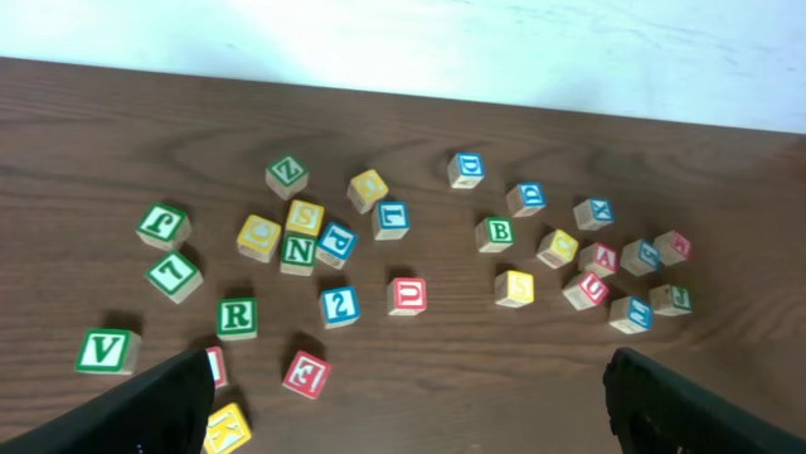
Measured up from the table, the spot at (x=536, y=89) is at three centimetres.
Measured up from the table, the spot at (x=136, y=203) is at zero centimetres.
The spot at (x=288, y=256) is three centimetres above the table.
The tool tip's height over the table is thirty centimetres.
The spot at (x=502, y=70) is six centimetres above the table.
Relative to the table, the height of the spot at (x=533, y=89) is three centimetres.
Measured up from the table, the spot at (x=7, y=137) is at zero centimetres.
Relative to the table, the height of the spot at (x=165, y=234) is three centimetres.
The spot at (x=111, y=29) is four centimetres above the table.
